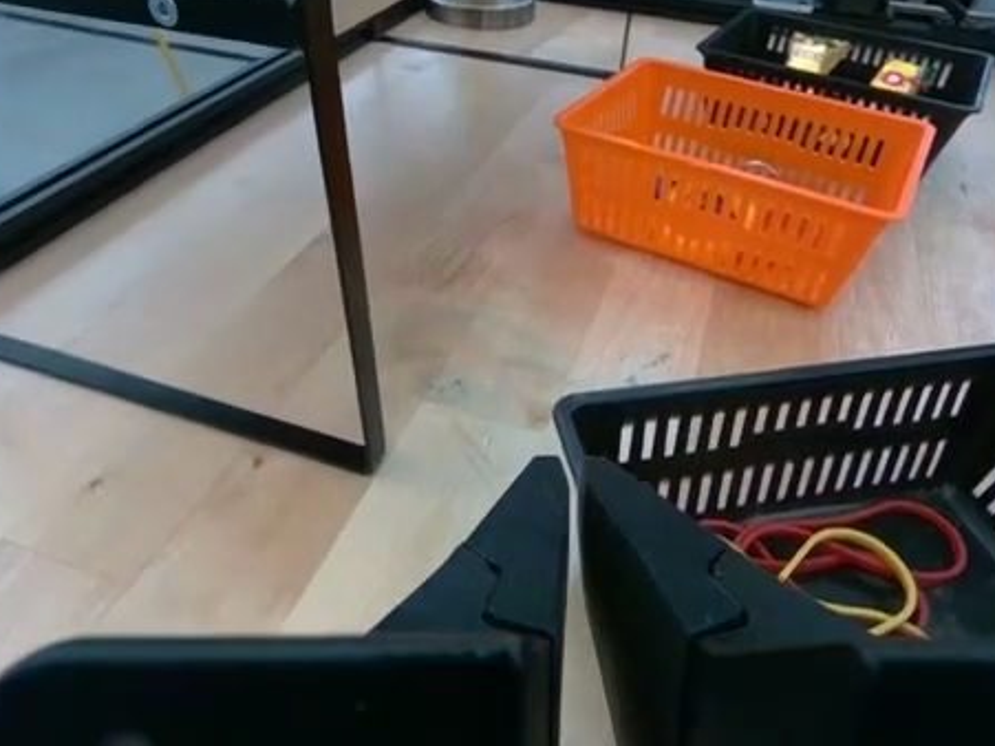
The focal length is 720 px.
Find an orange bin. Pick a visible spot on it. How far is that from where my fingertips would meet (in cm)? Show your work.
Where the fingertips would meet: pixel (568, 482), depth ≈ 11.0 cm
Orange bin: pixel (724, 168), depth ≈ 30.2 cm
Forward = object depth - fingertip depth = 30.2 - 11.0 = 19.2 cm
Right of the fingertips ≈ 8.4 cm
Down from the fingertips ≈ -9.9 cm
Straight-line distance = √(forward² + right² + down²) = √(19.2² + 8.4² + (-9.9)²) = 23.2 cm
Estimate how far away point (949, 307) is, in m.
0.330
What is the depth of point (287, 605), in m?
0.212
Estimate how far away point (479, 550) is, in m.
0.074
